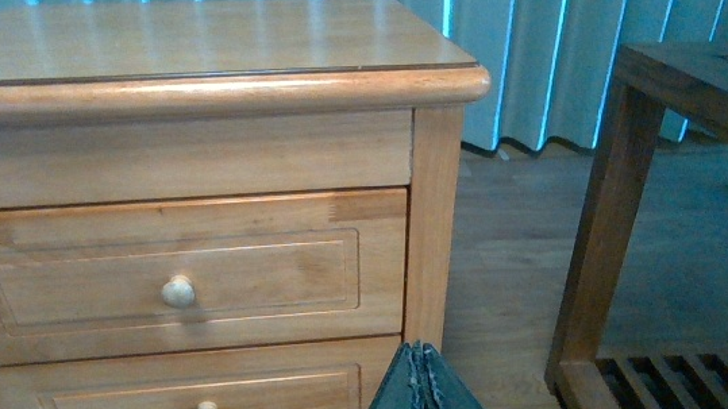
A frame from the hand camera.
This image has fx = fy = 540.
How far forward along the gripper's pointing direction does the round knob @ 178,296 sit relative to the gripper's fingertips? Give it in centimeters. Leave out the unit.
26

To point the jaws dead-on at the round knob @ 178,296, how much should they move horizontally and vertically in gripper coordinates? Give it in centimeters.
left: 15 / down: 18

